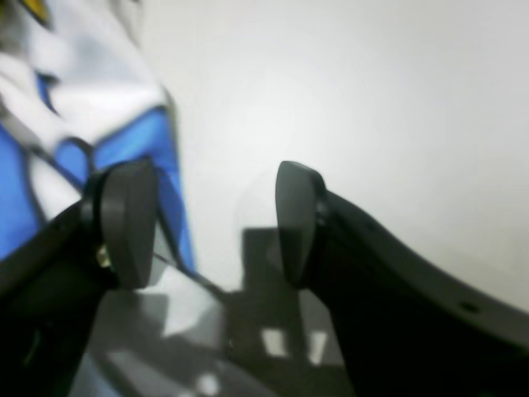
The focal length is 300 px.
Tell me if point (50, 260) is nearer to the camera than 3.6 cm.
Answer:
No
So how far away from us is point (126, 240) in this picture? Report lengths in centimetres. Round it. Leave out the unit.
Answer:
8
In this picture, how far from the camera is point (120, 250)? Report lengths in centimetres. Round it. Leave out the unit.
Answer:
8
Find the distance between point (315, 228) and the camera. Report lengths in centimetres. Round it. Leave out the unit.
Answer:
8
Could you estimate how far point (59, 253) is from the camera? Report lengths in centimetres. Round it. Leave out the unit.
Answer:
6
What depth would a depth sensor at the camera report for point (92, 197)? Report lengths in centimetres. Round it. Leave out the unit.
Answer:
8
